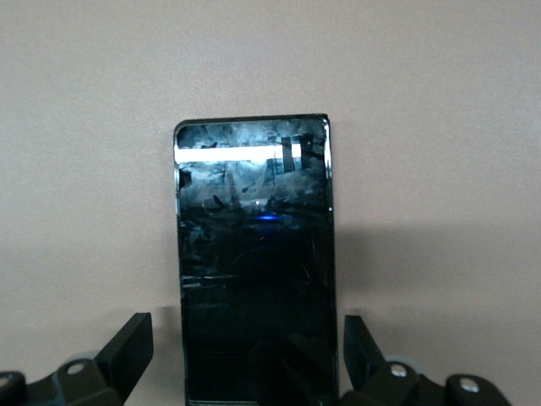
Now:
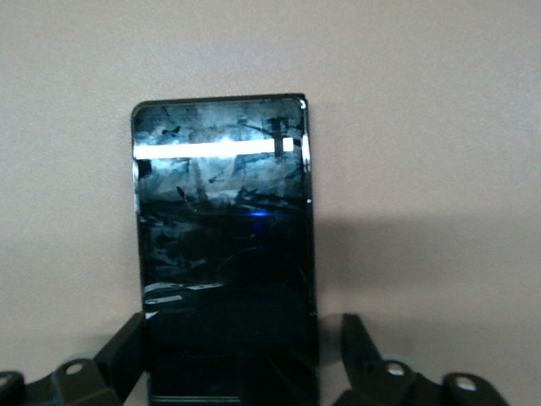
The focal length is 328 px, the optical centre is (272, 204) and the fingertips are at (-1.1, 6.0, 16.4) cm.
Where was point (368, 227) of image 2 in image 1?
[383, 233]
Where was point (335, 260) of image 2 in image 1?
[352, 262]
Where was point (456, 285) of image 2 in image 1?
[462, 286]
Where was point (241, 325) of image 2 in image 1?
[269, 320]
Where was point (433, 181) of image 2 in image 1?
[441, 191]
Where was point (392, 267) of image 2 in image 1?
[404, 269]
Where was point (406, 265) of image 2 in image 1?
[416, 267]
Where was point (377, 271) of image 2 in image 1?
[390, 273]
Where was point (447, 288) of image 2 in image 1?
[453, 289]
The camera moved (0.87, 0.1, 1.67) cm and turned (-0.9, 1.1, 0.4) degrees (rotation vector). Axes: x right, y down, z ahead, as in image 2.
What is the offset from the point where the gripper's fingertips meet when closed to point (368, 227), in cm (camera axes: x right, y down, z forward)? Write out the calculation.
In image 1: (383, 233)
Lens distortion: small
With the camera's turn undone = (383, 233) rotated by (0.9, -1.1, -0.4) degrees = (376, 227)
Shift in x = 376 - 368 = 8 px, too small to triangulate
Depth: about 14.5 cm
Right of the camera = (x - centre x) * depth / focal length = (368 - 272) * 14.5 / 328 = 4.2 cm
Down from the camera = (y - centre y) * depth / focal length = (227 - 204) * 14.5 / 328 = 1.0 cm
Offset = (right, down, depth) - fingertips = (4.2, 1.0, 14.5) - (-1.1, 6.0, 16.4) = (5.3, -5.0, -1.9) cm
Between the fingers? no
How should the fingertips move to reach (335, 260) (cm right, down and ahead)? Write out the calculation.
In image 1: (352, 262)
Lens distortion: small
With the camera's turn undone = (352, 262) rotated by (0.9, -1.1, -0.4) degrees = (346, 256)
Shift in x = 346 - 335 = 11 px
Pixels from centre = 346 - 272 = 74 px
Depth = (focal length * move right - pixels from centre * move ahead) / shift = (328 * 0.87 - 74 * 1.67) / 11 = (285.36 - 123.58) / 11 = 161.78 / 11 = 14.7 cm
Right of the camera = (x - centre x) * depth / focal length = (335 - 272) * 14.7 / 328 = 2.8 cm
Down from the camera = (y - centre y) * depth / focal length = (260 - 204) * 14.7 / 328 = 2.5 cm
Offset = (right, down, depth) - fingertips = (2.8, 2.5, 14.7) - (-1.1, 6.0, 16.4) = (3.9, -3.5, -1.7) cm
Between the fingers? no
